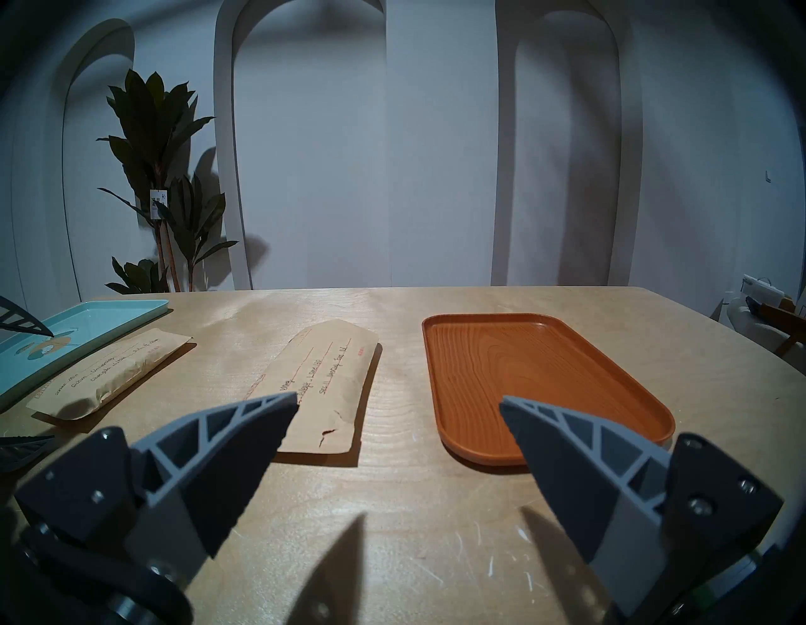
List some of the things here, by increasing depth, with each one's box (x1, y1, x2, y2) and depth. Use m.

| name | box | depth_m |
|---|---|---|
| brown paper envelope | [249, 320, 378, 454] | 0.253 |
| orange wooden tray | [423, 313, 675, 466] | 0.296 |
| green potted plant | [97, 70, 213, 291] | 1.021 |

